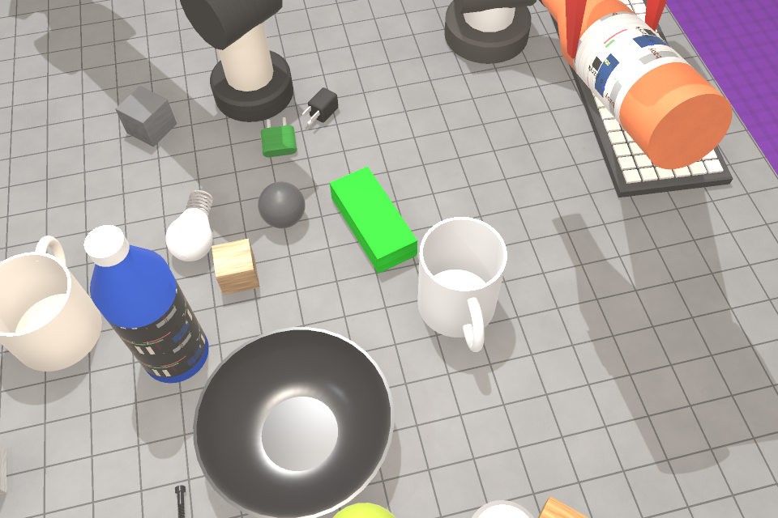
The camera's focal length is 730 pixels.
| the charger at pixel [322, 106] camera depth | 0.869 m. |
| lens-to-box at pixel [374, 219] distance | 0.776 m. |
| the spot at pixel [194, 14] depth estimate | 0.786 m. |
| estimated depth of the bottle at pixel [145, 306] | 0.594 m. |
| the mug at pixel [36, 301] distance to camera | 0.760 m. |
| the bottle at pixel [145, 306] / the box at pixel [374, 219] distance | 0.269 m. |
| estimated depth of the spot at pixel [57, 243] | 0.746 m. |
